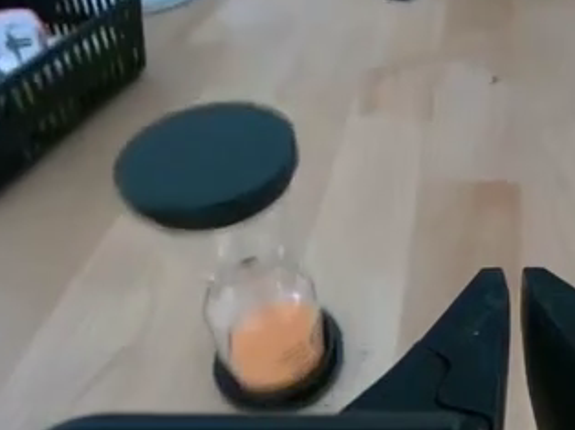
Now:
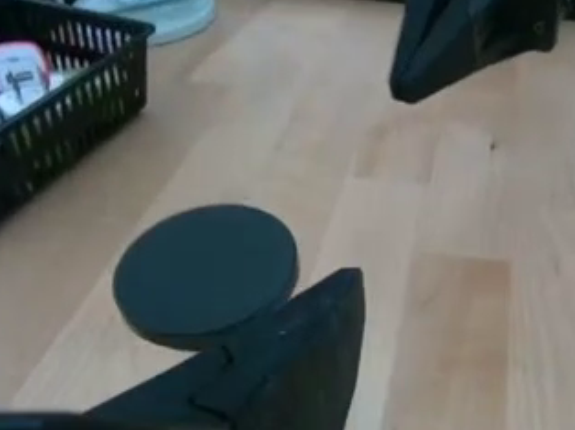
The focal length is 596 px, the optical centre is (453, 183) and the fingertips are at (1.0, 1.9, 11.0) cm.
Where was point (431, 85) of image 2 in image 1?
out of view
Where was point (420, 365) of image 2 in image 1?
[431, 281]
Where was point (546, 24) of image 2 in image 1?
out of view
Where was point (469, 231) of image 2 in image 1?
[475, 157]
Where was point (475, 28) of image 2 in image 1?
out of view
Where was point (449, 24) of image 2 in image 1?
out of view
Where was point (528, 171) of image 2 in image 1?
[530, 100]
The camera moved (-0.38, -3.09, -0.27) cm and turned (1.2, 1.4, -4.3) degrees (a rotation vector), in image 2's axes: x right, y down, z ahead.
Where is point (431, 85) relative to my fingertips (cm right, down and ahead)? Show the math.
In image 1: out of view, so can't triangulate
Estimated depth ≈ 21.8 cm
Right of the camera = (x - centre x) × depth / focal length = (431 - 453) × 21.8 / 596 = -0.8 cm
Down from the camera = (y - centre y) × depth / focal length = (85 - 183) × 21.8 / 596 = -3.6 cm
From the fingertips = (right, down, depth) - fingertips = (-0.8, -3.6, 21.8) - (1.0, 1.9, 11.0) = (-1.8, -5.5, 10.8) cm
Between the fingers? no
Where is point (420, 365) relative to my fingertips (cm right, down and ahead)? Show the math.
In image 1: (431, 281)
Lens distortion: small
With the camera's turn undone = (431, 281) rotated by (-1.2, -1.4, 4.3) degrees = (409, 292)
Disparity in y = 292 - 365 = -73 px
Pixels from centre = 292 - 183 = 109 px
Depth = (focal length × move down - pixels from centre × move ahead) / disparity = (596 × (-3.09) - 109 × (-0.27)) / (-73) = (-1841.64 - (-29.43)) / (-73) = -1812.21 / (-73) = 24.8 cm
Right of the camera = (x - centre x) × depth / focal length = (420 - 453) × 24.8 / 596 = -1.4 cm
Down from the camera = (y - centre y) × depth / focal length = (365 - 183) × 24.8 / 596 = 7.6 cm
From the fingertips = (right, down, depth) - fingertips = (-1.4, 7.6, 24.8) - (1.0, 1.9, 11.0) = (-2.4, 5.7, 13.8) cm
Between the fingers? no
